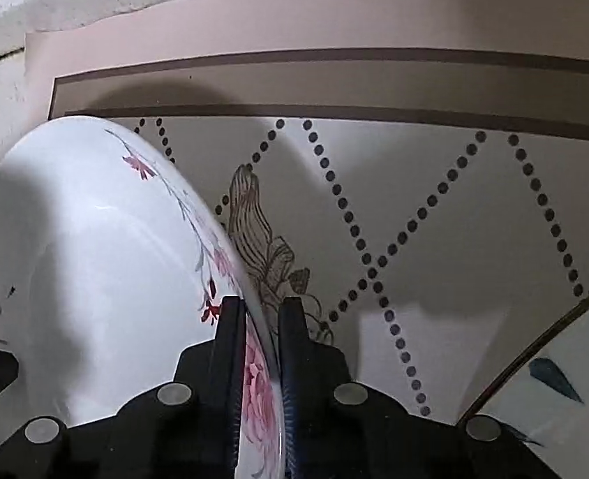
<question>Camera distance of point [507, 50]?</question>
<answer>105 mm.</answer>
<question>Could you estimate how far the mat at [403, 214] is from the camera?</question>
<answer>123 mm.</answer>
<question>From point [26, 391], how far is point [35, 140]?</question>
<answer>138 mm.</answer>
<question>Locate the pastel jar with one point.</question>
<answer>Pastel jar not found.</answer>
